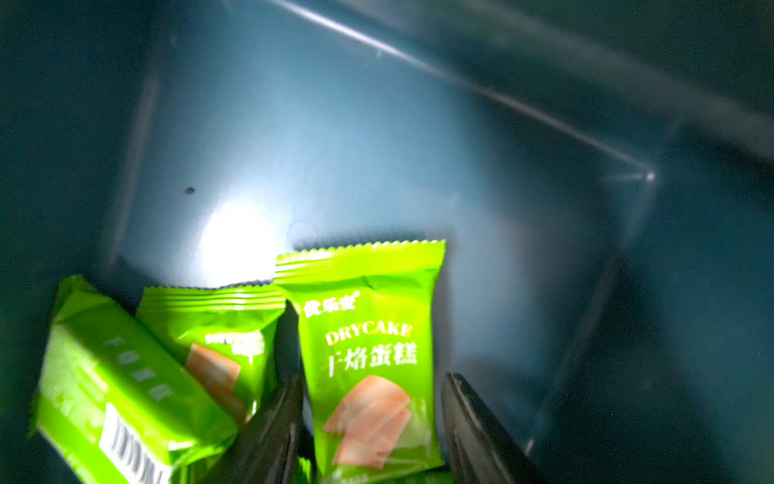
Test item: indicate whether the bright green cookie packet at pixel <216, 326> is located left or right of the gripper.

Left.

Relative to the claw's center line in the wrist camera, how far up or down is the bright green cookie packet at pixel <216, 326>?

0.019 metres up.

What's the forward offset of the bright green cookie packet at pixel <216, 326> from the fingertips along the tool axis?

Roughly 0.010 metres.

